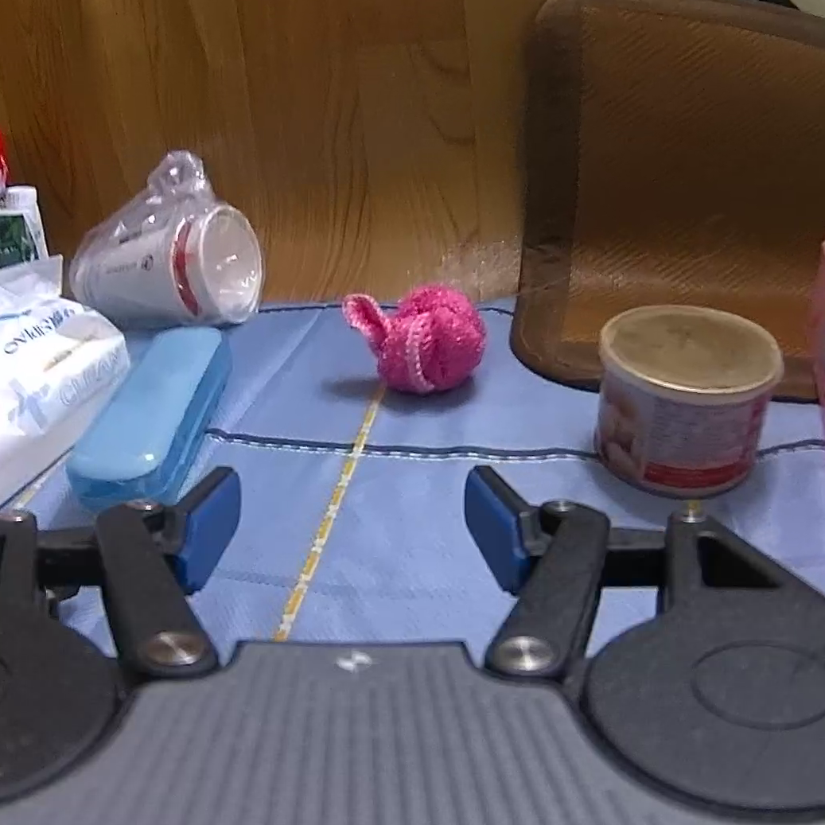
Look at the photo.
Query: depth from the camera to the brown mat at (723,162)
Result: 359 millimeters.
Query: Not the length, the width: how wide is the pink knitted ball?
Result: 63 millimeters.
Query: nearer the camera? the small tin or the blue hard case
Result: The small tin.
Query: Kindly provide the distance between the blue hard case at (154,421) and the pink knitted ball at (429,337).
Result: 142 millimeters.
